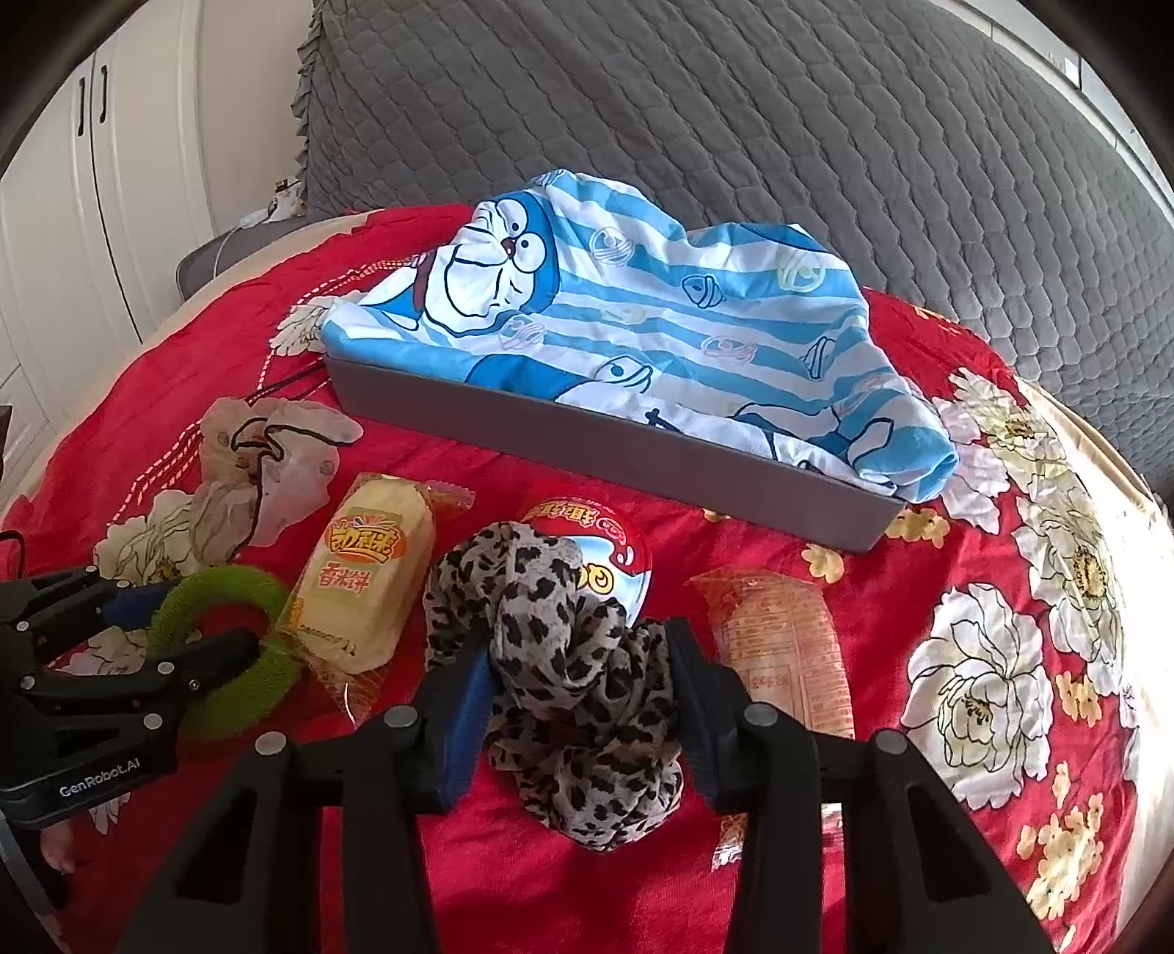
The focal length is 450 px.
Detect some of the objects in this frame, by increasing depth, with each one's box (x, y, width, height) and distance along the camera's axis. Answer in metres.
red round snack container: [520, 495, 131, 128]; 0.138 m
yellow packaged bread: [287, 475, 148, 199]; 0.139 m
gray storage box: [326, 356, 578, 196]; 0.171 m
blue striped cartoon cloth: [322, 170, 635, 332]; 0.331 m

